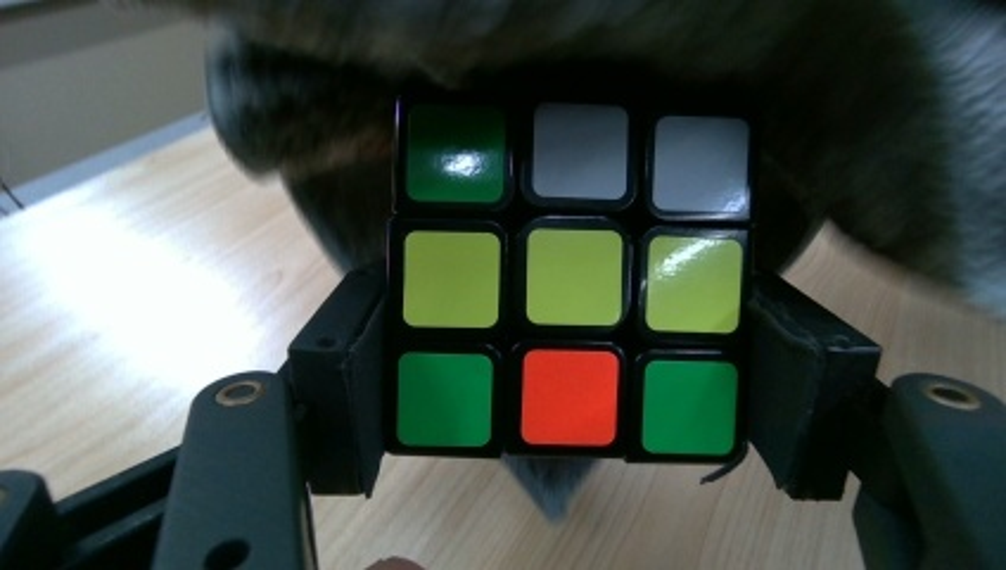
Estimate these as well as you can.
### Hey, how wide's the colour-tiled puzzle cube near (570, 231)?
0.059 m

